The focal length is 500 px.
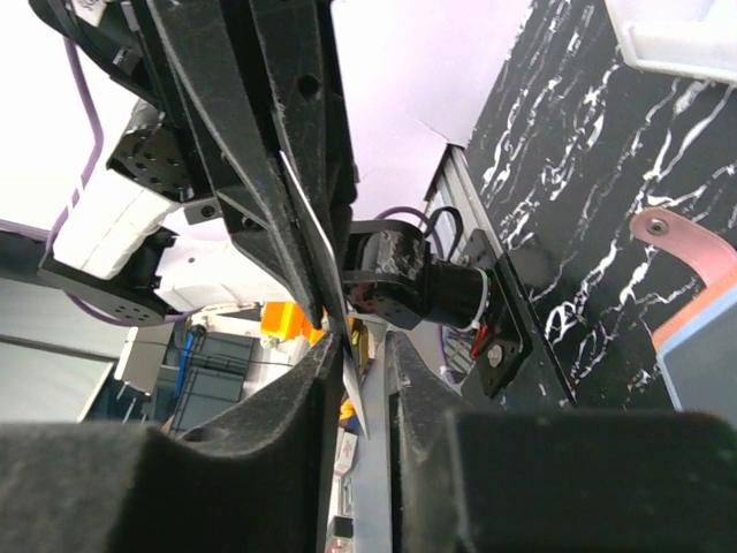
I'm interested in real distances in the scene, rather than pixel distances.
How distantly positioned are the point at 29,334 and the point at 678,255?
11.640 feet

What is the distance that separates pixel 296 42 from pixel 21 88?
0.651 meters

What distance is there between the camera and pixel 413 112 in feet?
2.269

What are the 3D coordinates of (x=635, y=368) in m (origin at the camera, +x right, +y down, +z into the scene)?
(0.155, 0.053, 0.283)

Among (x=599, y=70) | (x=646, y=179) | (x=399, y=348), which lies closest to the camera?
(x=399, y=348)

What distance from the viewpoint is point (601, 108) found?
38.4cm

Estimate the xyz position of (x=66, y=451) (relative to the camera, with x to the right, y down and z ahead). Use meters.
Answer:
(-0.019, 0.011, 0.032)

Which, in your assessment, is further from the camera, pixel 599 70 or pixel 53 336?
pixel 53 336

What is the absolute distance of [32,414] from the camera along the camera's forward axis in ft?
9.239

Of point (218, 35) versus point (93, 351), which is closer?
point (218, 35)

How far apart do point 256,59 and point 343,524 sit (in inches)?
29.98

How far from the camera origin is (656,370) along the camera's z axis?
266 mm

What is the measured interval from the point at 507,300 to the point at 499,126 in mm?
240

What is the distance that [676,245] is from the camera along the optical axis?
9.93 inches

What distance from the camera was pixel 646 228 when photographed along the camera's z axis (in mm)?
256

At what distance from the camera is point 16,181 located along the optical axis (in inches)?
28.72

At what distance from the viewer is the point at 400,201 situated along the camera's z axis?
784 mm

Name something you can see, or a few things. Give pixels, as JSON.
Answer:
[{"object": "card", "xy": [351, 386]}]
